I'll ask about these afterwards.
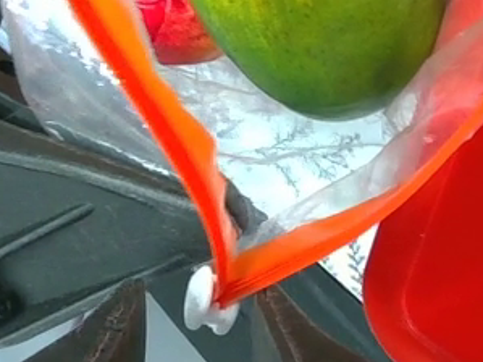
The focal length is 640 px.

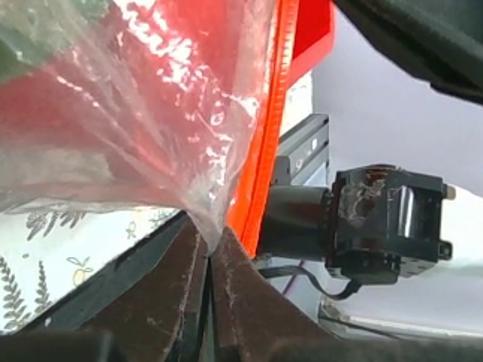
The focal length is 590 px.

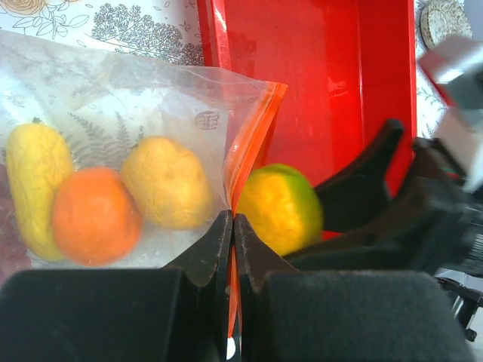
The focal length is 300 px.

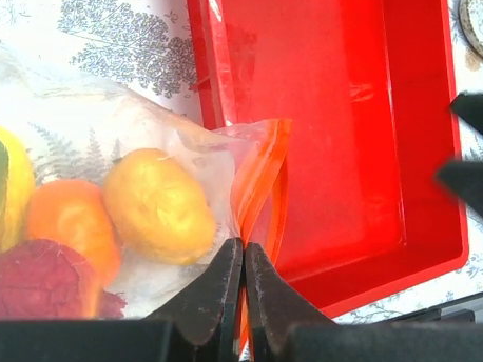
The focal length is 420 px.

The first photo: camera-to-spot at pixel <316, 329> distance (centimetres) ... 10.9
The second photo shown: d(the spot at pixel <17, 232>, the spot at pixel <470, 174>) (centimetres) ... 62.9
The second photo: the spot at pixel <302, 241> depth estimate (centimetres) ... 47.1
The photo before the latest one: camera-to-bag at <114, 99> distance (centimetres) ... 29.7
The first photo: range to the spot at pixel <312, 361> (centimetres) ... 9.3
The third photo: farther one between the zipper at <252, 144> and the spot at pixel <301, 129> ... spot at pixel <301, 129>
